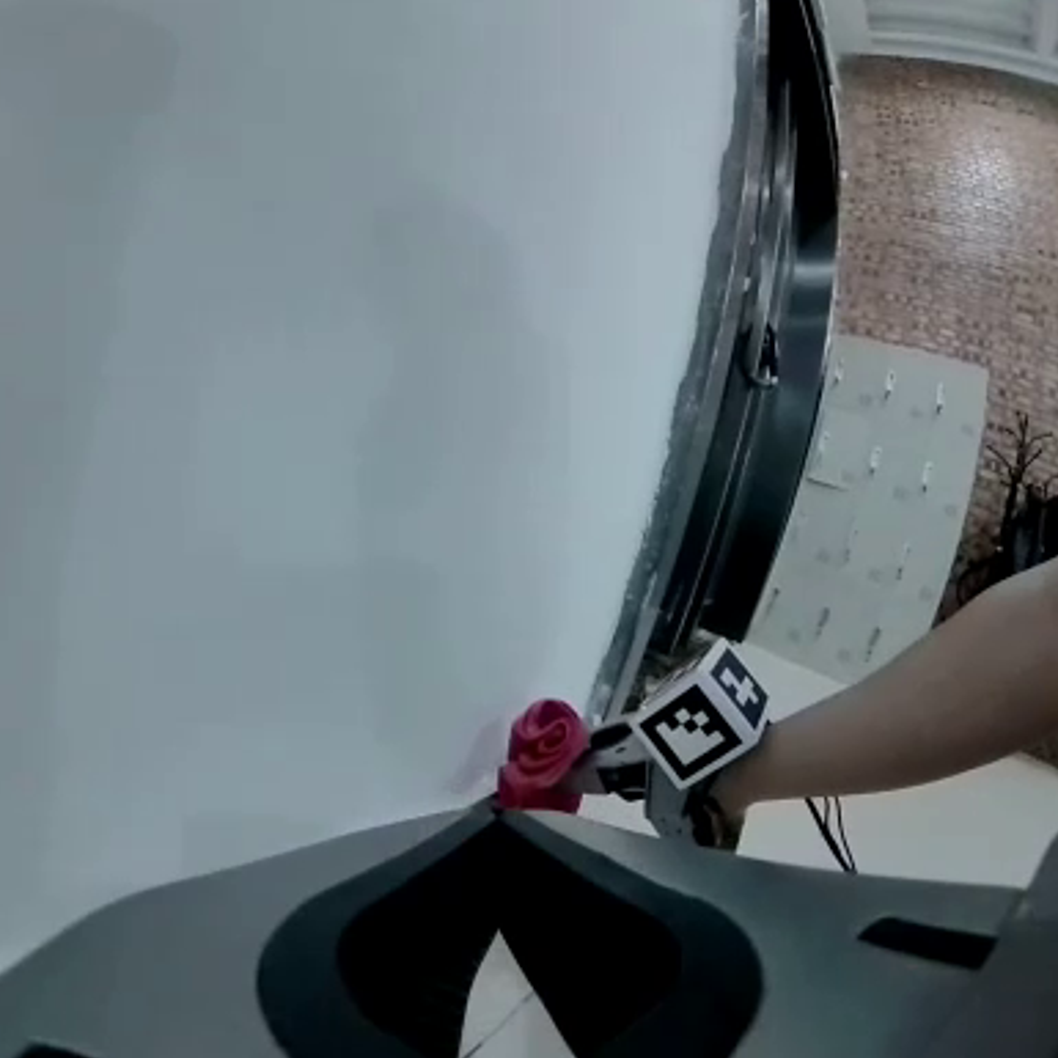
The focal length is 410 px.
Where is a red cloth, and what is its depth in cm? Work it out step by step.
Pixel: (550, 740)
Opposite edges: (510, 750), (578, 760)
Span in the image = sqrt((578 - 510)^2 + (760 - 750)^2) = 69 px
Actual span ≈ 6.0 cm
Depth = focal length * actual span / span in the image = 410 * 6.0 / 69 = 35.7 cm
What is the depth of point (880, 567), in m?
1.499
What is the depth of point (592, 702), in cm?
50.2
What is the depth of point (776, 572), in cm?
182.5
